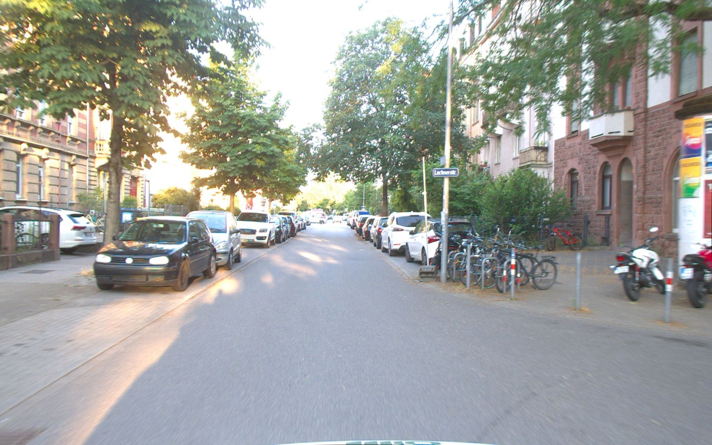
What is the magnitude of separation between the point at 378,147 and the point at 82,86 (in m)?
26.9

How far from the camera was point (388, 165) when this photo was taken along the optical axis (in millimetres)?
38607

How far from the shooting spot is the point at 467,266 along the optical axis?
13619 mm

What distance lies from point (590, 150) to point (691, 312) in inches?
740

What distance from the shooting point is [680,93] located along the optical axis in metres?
20.9

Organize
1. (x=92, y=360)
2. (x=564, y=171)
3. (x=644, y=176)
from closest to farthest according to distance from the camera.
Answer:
(x=92, y=360) < (x=644, y=176) < (x=564, y=171)

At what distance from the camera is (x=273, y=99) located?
31.9 m

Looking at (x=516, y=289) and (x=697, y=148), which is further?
(x=697, y=148)

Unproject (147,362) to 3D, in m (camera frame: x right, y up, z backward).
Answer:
(-2.39, -1.52, -6.65)

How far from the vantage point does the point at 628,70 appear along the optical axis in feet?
49.8

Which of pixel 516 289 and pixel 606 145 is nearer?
pixel 516 289

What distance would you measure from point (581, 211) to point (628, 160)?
14.2 feet

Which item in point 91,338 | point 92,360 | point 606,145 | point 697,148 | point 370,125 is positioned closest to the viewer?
point 92,360

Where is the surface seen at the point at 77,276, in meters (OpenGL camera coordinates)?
(-6.55, -1.26, -13.80)

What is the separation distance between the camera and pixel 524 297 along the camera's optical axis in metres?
11.9

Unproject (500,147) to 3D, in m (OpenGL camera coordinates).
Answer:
(9.85, 4.87, -42.54)

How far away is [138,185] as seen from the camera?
46931 mm

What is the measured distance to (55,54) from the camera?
11.9m

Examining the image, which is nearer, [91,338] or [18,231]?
[91,338]

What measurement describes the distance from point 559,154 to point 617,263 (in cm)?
2101

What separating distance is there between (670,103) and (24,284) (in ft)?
68.2

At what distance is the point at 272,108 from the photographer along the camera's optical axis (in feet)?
103

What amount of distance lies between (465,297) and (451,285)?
1.85 m
